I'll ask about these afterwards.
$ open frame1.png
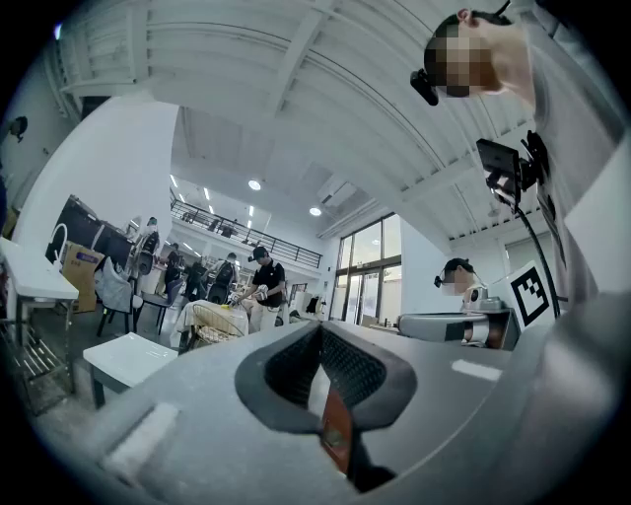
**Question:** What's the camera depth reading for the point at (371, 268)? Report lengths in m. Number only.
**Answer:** 4.94

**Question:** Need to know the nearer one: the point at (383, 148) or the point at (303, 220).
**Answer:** point at (383, 148)

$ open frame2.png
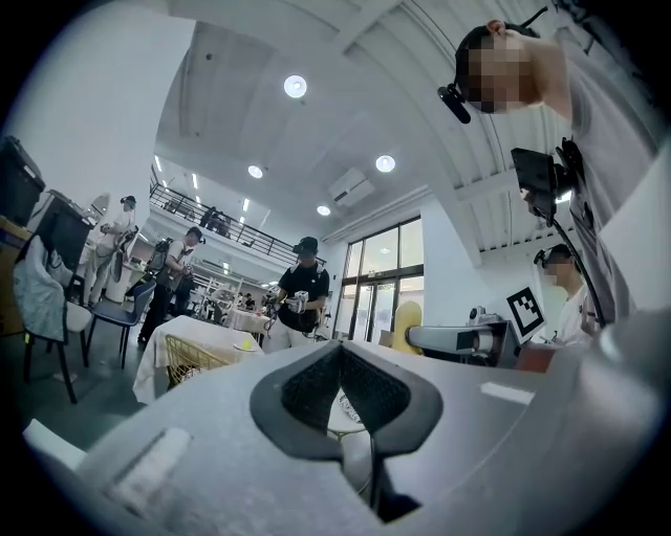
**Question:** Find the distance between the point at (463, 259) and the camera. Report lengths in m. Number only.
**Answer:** 2.89

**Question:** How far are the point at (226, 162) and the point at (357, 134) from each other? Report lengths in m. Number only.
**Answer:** 4.78

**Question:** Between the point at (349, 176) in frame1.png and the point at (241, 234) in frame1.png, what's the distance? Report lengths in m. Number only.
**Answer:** 6.19

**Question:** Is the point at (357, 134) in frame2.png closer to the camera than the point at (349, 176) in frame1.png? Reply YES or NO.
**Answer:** NO

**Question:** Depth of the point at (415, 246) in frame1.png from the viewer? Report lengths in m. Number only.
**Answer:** 3.40

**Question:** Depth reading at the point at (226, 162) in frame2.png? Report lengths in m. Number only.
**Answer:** 4.54

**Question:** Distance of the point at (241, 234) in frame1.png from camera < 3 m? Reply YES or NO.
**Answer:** NO

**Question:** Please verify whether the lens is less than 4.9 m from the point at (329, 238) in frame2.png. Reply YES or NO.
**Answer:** NO

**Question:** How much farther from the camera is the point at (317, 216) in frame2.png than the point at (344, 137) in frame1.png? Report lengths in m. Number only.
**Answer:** 5.29

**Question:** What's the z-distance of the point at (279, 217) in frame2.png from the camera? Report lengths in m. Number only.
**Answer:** 6.35

